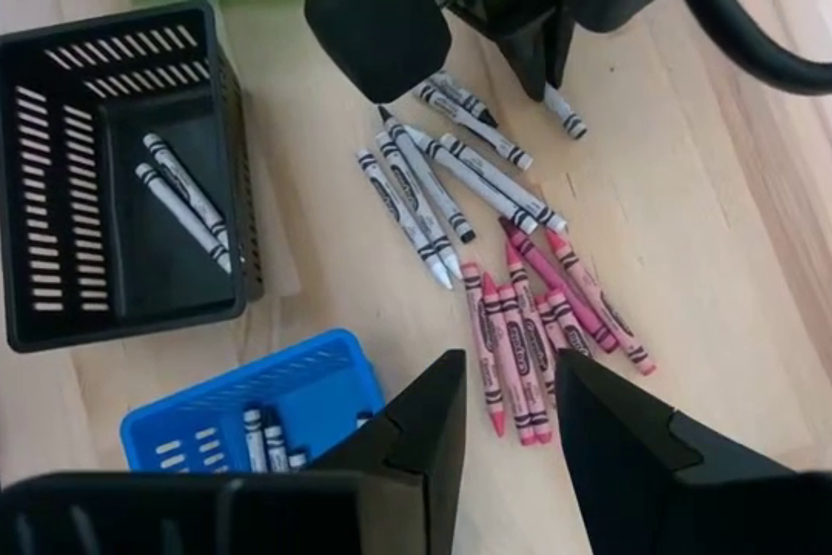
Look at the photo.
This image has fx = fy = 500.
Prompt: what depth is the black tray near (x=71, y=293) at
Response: Approximately 10.0 in.

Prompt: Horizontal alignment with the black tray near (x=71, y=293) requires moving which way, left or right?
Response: Left, judging by the image.

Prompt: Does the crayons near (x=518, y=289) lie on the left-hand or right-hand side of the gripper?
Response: Right, that's it.

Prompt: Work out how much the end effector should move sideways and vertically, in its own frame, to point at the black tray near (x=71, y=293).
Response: Move the gripper 8.5 in to the left and 1.6 in down.

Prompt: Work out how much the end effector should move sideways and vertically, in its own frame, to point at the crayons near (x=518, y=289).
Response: The sideways and vertical offset from the gripper's axis to the crayons near (x=518, y=289) is 0.6 in to the right and 1.6 in down.

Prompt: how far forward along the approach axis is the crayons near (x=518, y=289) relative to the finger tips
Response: About 5.9 in, forward only.

